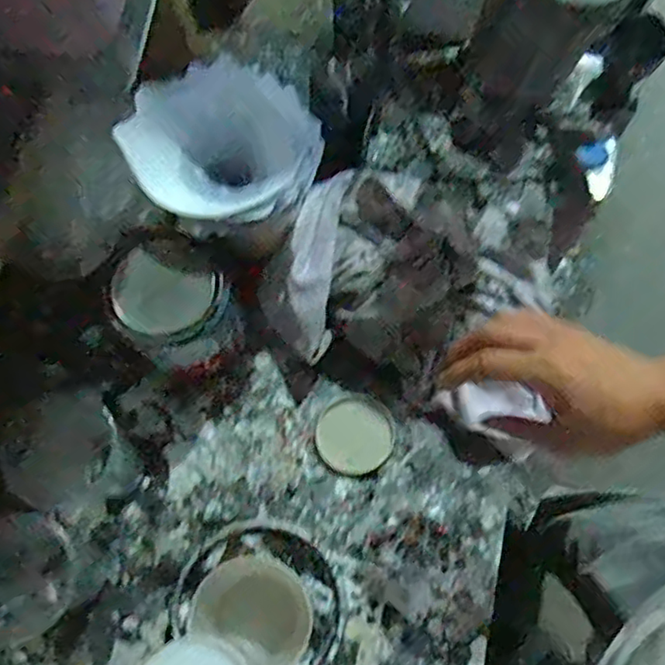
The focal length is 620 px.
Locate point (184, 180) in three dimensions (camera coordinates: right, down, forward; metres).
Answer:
(-0.126, -0.129, 0.545)

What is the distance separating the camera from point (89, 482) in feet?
1.980

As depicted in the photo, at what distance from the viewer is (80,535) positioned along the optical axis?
0.584 metres

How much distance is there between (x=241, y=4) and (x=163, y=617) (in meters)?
0.679

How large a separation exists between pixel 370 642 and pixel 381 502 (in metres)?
0.130

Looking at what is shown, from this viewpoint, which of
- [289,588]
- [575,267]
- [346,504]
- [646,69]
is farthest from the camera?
[575,267]

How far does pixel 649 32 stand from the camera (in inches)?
34.66

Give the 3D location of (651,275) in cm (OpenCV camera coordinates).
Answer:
(94.2, -16.8, 179.5)

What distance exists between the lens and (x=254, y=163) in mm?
550

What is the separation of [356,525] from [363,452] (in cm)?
7.3

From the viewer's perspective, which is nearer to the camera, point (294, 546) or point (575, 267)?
point (294, 546)

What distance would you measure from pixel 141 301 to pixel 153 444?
0.162 meters

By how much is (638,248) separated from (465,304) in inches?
55.48

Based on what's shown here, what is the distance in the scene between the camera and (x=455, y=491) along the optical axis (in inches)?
24.02

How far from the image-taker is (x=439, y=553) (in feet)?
1.933

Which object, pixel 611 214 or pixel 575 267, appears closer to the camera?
pixel 575 267

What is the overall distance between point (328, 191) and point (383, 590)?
391 millimetres

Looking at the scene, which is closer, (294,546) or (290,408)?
(294,546)

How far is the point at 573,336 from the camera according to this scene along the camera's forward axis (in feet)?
1.357

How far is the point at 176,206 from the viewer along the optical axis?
20.67 inches

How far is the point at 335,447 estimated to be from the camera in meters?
0.622

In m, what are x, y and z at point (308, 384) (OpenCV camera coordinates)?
(-0.024, 0.055, 0.642)

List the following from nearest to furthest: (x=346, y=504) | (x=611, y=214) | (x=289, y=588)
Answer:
(x=289, y=588), (x=346, y=504), (x=611, y=214)
